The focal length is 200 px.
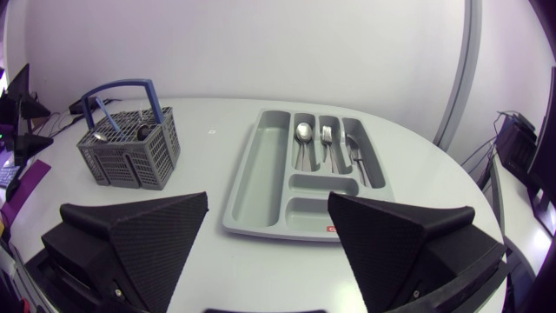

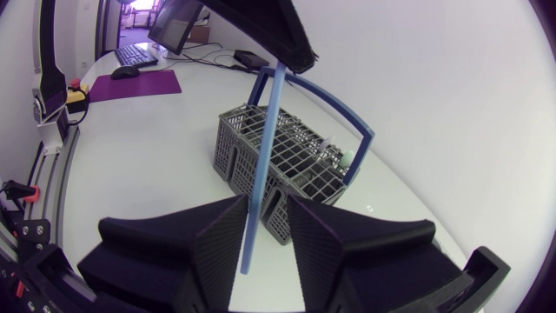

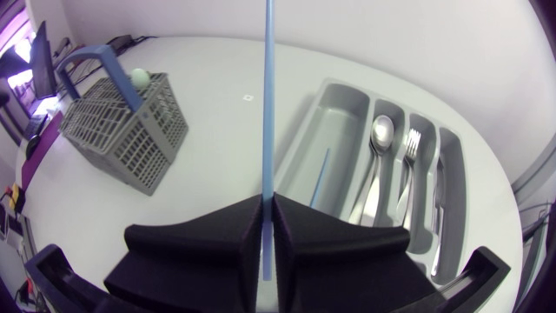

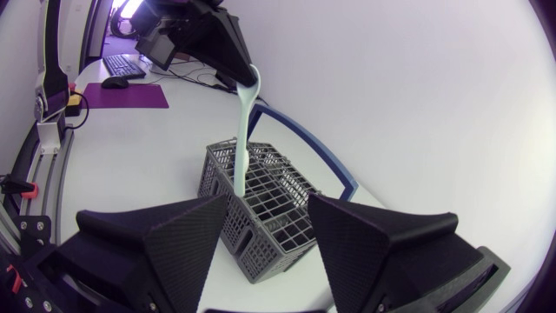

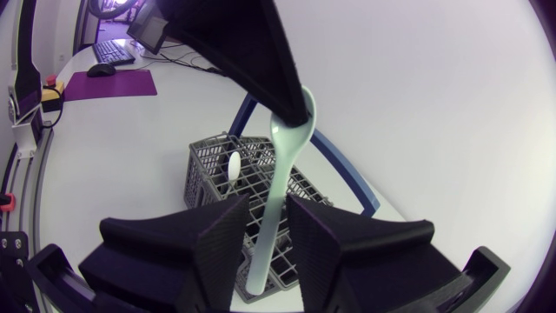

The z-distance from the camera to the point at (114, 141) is 33.3 cm.
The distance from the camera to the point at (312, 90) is 79.7 cm.
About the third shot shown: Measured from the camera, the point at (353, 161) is 24.6 cm away.
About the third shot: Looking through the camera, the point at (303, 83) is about 40.5 cm away.
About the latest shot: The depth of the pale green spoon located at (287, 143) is 10.9 cm.
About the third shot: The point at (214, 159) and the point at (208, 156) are 1.3 cm apart.
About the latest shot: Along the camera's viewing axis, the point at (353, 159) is 69.7 cm out.
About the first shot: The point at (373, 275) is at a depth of 6.2 cm.
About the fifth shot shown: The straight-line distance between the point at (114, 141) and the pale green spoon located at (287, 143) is 41.5 cm.
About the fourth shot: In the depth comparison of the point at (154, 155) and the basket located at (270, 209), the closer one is the basket located at (270, 209).
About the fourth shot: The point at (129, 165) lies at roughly 34.8 cm from the camera.
